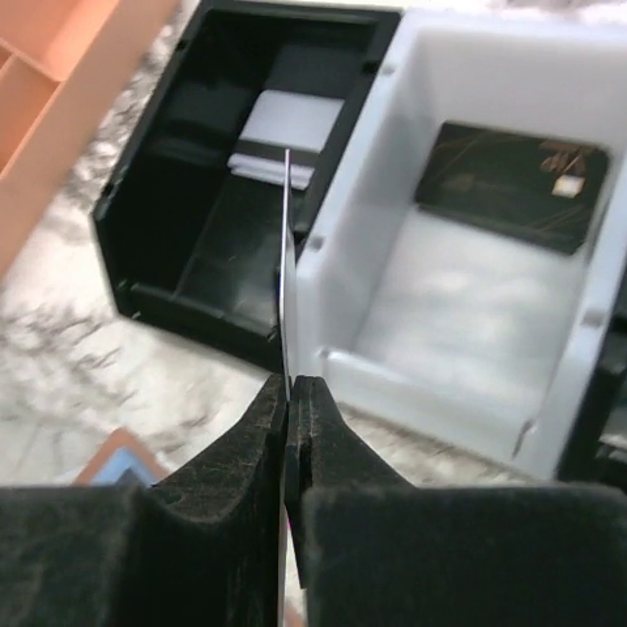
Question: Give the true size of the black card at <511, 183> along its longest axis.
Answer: 9.0 centimetres.

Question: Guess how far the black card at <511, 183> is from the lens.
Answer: 29.6 centimetres.

